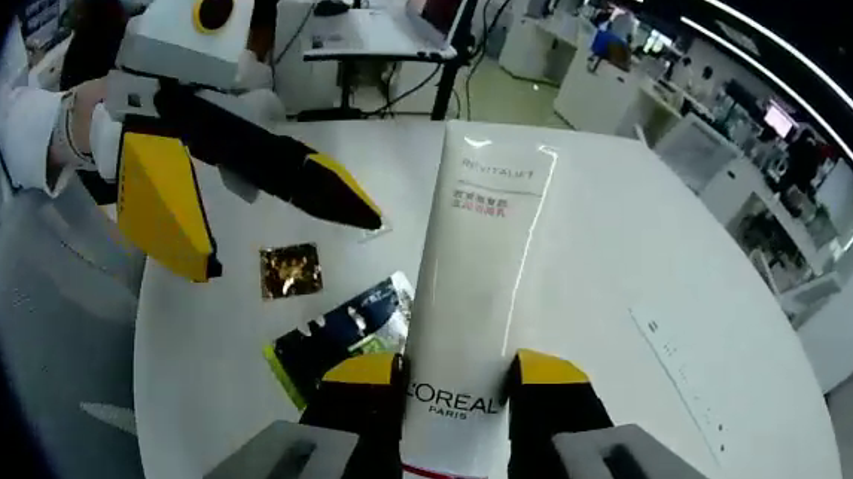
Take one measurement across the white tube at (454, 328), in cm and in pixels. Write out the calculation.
Physical size ~ 3.4 cm
Edges: (410, 320), (509, 338)
Size in the image = sqrt((509 - 410)**2 + (338 - 320)**2) = 101 px
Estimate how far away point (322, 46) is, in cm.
43.3
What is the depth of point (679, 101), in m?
1.929
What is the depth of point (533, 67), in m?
3.238
